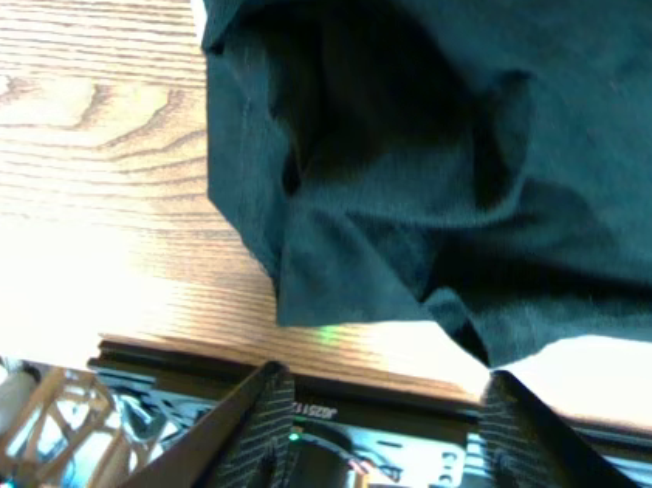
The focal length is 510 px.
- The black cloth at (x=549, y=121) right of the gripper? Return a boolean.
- true
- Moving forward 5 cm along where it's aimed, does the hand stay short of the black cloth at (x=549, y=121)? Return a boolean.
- true
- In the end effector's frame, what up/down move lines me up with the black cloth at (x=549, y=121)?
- 2.8 cm up
